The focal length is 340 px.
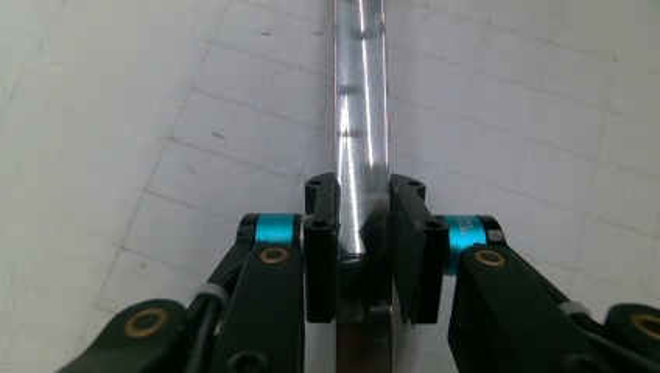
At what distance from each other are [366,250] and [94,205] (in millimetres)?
95

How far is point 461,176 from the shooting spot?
117mm

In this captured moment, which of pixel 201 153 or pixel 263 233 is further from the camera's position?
pixel 201 153

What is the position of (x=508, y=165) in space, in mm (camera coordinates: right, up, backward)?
(62, 7, -118)

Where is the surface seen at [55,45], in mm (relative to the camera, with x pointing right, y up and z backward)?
(-103, 53, -125)

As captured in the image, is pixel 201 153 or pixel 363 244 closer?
pixel 363 244

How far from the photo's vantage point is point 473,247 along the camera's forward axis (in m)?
0.073

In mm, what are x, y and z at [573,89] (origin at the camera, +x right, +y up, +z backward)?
(89, 36, -123)

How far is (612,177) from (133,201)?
16.6 centimetres

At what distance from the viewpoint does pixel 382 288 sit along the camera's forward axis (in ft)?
0.285

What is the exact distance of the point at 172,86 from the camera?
0.123 metres

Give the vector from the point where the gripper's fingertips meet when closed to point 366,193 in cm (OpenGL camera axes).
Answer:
(0.1, 0.6, 1.9)

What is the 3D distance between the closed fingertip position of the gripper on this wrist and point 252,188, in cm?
3.7

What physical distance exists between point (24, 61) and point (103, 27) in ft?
0.101

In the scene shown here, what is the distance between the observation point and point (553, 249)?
0.369 feet

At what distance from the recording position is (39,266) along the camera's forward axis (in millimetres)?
111

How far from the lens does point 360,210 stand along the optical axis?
93mm

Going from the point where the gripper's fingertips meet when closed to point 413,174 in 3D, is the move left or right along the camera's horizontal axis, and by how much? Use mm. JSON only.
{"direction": "right", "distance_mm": 19}

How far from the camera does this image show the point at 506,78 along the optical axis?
0.406 feet

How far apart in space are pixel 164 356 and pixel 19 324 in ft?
0.320

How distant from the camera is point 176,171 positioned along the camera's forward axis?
117mm

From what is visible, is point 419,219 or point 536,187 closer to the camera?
point 419,219

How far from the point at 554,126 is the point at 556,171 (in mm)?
17

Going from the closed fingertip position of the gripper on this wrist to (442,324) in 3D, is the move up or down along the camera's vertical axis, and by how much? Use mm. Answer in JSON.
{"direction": "down", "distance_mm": 35}
